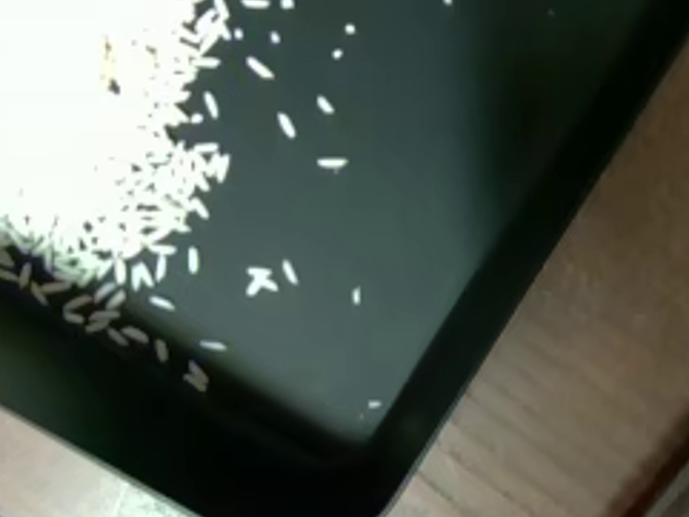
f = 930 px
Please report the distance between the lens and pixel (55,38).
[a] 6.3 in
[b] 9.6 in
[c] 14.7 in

b

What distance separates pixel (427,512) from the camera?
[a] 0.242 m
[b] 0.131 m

a

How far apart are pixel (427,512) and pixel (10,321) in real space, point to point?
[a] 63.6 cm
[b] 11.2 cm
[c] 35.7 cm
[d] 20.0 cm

b

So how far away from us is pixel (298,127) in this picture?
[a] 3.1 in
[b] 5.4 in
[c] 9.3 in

c

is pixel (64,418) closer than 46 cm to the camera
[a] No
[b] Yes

b

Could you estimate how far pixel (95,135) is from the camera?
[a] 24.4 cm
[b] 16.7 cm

a

